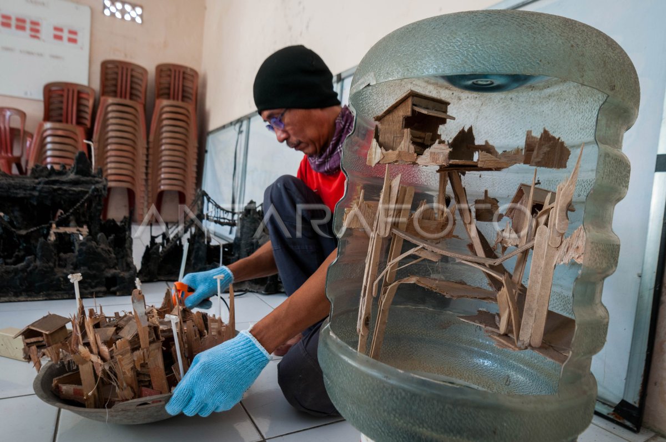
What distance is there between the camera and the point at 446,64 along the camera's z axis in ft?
1.86

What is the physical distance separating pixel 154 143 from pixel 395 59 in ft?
13.9

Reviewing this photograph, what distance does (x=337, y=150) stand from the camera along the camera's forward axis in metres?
1.16

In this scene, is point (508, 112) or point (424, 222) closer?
point (424, 222)

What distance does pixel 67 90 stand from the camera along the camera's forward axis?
416 cm

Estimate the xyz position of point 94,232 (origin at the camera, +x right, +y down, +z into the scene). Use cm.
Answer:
(-119, 6, 208)

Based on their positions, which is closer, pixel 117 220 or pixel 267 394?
pixel 267 394

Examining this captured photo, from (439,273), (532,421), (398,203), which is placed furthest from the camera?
(439,273)

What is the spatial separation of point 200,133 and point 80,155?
2.81 meters

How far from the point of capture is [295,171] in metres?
2.46

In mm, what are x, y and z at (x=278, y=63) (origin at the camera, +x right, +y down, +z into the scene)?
(-150, -431, 1146)

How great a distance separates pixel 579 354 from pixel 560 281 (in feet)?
1.16

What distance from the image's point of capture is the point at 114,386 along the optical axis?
0.93 meters

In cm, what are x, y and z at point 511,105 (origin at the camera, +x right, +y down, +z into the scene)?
(40, -26, 94)

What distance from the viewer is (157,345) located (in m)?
0.89

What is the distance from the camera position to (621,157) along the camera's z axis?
23.9 inches

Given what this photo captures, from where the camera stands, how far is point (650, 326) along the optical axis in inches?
37.2

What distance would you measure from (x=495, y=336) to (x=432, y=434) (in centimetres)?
23

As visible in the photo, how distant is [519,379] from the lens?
31.1 inches

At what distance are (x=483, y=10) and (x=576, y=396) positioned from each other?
0.55 m

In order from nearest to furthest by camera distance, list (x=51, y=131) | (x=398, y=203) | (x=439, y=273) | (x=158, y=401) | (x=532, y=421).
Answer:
(x=532, y=421)
(x=398, y=203)
(x=158, y=401)
(x=439, y=273)
(x=51, y=131)

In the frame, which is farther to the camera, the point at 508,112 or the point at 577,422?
the point at 508,112

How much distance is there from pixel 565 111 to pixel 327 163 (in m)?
0.60
